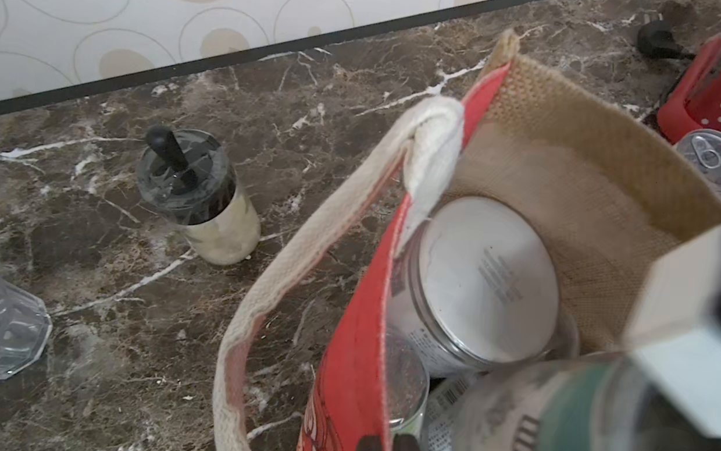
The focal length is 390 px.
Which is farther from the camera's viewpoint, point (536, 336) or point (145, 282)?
point (145, 282)

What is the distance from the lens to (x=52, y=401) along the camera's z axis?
329 millimetres

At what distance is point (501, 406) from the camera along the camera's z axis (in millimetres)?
161

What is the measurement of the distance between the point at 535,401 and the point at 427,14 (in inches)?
19.23

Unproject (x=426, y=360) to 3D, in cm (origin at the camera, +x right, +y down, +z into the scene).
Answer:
(3.3, 6.3, 19.0)

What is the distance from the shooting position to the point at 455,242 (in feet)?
0.638

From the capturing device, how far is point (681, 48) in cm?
46.8

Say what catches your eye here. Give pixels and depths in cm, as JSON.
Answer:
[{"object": "metal can", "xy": [718, 163], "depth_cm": 33.4}, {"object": "black-topped shaker", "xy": [195, 195], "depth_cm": 28.0}, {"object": "white-lidded jar", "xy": [486, 278], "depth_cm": 19.1}]

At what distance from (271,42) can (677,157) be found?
1.532ft

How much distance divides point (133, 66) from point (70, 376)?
1.054 ft

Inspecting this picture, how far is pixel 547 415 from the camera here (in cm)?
13.6

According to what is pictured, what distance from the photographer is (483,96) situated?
0.156m

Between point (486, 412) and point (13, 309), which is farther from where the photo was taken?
point (13, 309)

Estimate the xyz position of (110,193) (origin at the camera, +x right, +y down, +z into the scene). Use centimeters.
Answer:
(-24.2, -2.9, 40.0)

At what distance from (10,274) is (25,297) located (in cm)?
5.8

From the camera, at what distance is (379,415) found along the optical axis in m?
0.089

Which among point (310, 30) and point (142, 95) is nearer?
point (142, 95)

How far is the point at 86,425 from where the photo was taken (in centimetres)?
32.2
